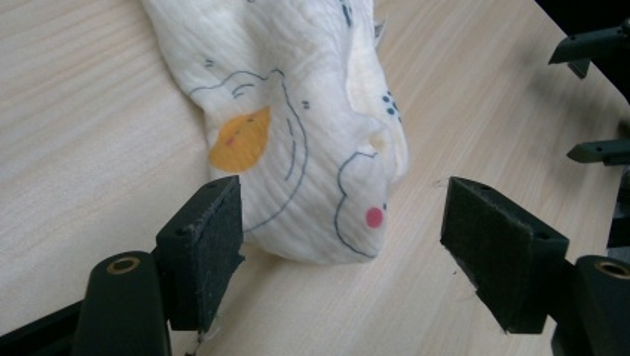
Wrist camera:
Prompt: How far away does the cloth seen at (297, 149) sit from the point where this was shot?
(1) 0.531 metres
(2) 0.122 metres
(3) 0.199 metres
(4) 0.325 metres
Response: (2)

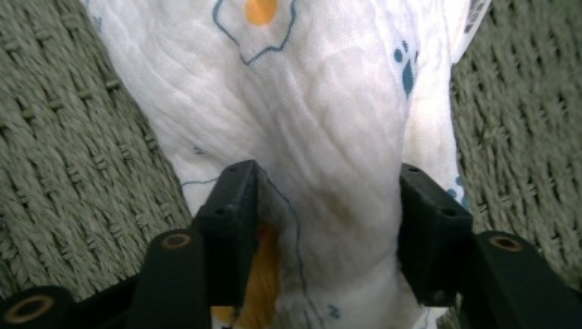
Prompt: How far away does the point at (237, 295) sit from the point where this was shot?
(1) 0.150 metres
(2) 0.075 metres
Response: (2)

